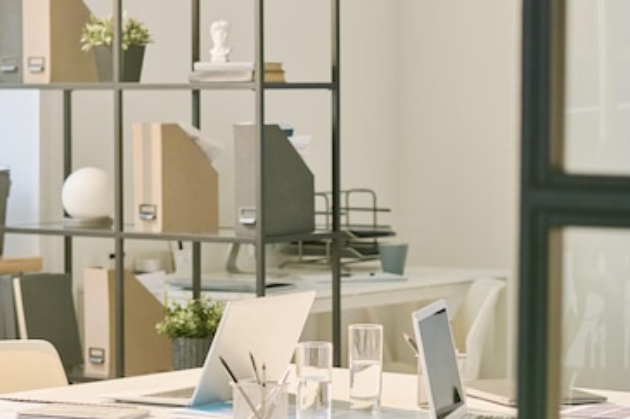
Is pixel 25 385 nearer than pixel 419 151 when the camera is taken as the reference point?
Yes

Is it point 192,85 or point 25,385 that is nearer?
point 25,385

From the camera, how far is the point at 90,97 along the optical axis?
30.4ft

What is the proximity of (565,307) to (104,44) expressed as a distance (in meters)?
6.39

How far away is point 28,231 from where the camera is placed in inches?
334

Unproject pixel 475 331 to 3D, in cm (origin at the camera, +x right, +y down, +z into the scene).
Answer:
(52, 40, 881)

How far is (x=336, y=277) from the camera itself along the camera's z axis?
27.0 ft

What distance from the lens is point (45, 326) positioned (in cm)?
852

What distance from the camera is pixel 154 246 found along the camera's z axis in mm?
9433

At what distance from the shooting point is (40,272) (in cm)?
881

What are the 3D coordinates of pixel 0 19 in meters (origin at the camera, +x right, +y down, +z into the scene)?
(-1.02, -0.61, 8.68)

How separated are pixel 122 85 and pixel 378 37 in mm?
2947

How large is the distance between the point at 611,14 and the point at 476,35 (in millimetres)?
8669

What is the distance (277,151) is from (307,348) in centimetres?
285

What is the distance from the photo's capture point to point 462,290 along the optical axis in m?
9.64

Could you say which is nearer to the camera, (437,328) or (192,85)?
(437,328)

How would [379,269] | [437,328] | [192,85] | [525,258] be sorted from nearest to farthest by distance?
[525,258]
[437,328]
[192,85]
[379,269]

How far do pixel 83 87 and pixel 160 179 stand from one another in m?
0.43

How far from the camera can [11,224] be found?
9170mm

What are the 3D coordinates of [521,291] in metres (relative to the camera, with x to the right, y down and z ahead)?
(0.16, 0.06, 2.08)

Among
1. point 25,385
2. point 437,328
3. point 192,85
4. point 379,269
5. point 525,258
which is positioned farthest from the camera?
point 379,269

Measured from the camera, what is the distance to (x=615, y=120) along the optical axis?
2.09 meters

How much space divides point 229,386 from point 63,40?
3414mm
